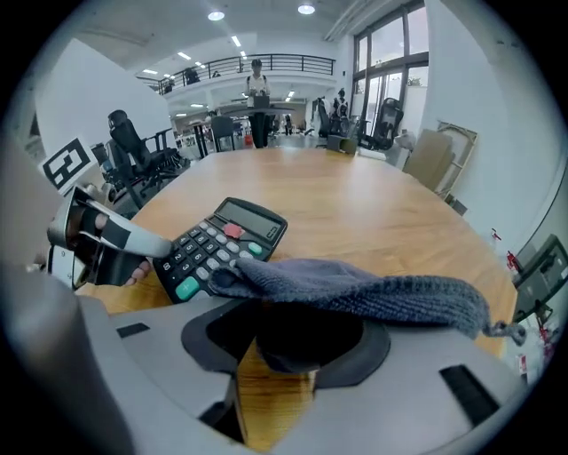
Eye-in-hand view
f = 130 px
Query: What's the 3D distance point (225, 179) to point (316, 219)? [cm]
Result: Approximately 29.5 centimeters.
Query: Does the camera see point (192, 215) from a shorter distance than point (192, 161)? Return a boolean.
Result: True
Query: Is point (316, 219) less than 40 centimeters away from where the picture was taken? Return a boolean.
Result: True
Query: Tell me how far into the scene point (312, 217) sits, measured from the camera. [cm]
Result: The camera is 23.2 centimeters from point (312, 217).
Query: What's the depth to point (225, 179)? [cm]
Result: Looks like 36.8 centimeters.
Query: How far away from the viewer does point (231, 130) sit? [cm]
Result: I'd say 220.9 centimeters.
